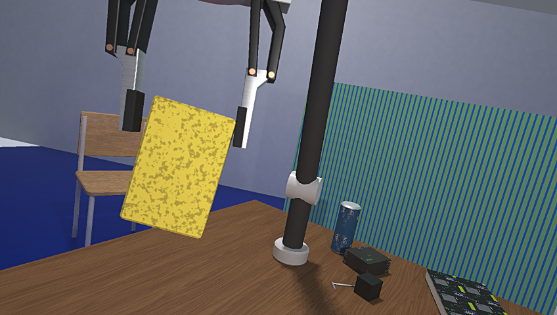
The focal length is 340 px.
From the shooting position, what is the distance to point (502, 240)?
1.03 meters

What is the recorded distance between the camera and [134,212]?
25.6cm

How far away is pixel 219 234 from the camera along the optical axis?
86.7 centimetres

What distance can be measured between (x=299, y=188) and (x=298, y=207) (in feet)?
0.15

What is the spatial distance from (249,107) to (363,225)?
108.4 centimetres

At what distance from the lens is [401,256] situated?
1186mm

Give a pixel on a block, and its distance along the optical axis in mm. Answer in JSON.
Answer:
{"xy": [368, 287], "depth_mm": 692}

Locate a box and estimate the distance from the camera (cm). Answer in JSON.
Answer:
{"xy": [366, 260], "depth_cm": 79.4}

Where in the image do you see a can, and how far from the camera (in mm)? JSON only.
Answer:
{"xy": [345, 227], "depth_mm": 872}

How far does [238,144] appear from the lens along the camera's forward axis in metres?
0.27

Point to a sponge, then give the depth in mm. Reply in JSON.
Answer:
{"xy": [177, 167], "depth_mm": 256}

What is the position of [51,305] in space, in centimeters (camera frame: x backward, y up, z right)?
(-51.5, -22.6, -34.6)

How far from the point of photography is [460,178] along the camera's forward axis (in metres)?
1.08

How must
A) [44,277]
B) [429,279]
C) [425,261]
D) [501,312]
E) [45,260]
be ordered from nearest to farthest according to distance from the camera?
[44,277]
[45,260]
[501,312]
[429,279]
[425,261]

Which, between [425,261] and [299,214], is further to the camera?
[425,261]

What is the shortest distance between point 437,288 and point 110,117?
2.14 m

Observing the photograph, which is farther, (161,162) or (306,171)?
(306,171)

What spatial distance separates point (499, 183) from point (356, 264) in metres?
0.56

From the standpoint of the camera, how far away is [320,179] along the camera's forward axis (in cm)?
76.3

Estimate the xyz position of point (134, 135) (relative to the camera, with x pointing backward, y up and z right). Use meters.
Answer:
(-2.341, 0.153, -1.000)

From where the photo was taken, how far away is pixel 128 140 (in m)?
2.32
